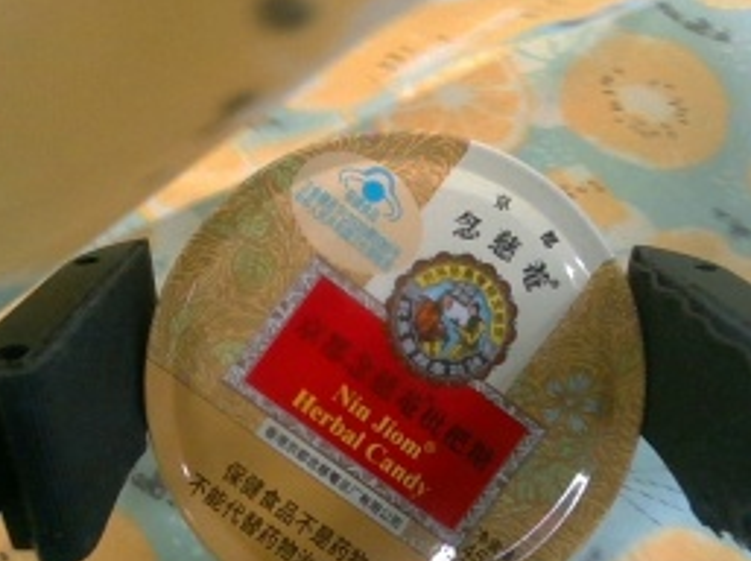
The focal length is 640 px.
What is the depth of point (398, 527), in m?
0.078
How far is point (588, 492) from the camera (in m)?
0.079
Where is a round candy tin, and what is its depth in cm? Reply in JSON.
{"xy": [398, 372], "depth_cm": 7.7}
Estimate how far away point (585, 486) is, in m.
0.079
